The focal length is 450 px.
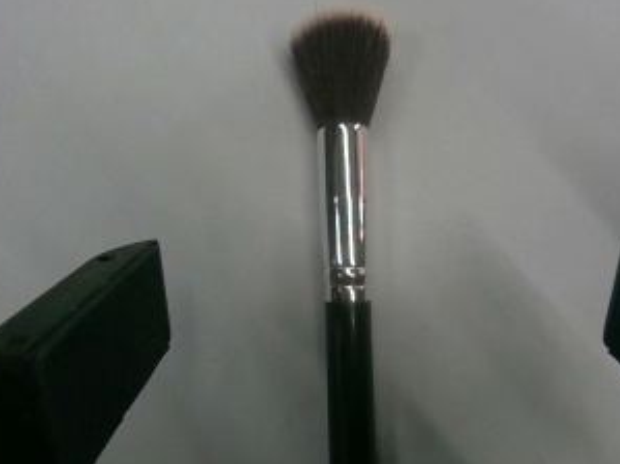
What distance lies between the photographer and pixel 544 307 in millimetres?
119

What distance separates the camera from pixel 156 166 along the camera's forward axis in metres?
0.131

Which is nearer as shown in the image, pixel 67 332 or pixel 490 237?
pixel 67 332

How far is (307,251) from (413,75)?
5.9 centimetres

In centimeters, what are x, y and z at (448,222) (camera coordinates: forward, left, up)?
(12.3, -3.9, 0.3)

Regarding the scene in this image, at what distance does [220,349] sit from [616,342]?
95mm

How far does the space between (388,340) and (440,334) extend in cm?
1.4

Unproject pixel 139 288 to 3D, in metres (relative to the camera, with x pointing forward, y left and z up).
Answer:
(0.084, 0.031, -0.010)

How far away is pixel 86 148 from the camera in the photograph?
0.134 meters

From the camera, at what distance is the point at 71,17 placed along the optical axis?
138 millimetres

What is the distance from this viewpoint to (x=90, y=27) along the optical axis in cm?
13.8

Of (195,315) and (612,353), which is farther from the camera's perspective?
(195,315)

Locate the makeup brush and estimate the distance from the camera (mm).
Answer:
(347, 226), 120 mm

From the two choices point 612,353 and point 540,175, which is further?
point 540,175

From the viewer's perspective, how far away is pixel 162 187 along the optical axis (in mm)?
131

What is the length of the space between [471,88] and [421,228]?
0.044m

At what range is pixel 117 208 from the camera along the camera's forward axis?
0.131m

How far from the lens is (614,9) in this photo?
0.415 ft
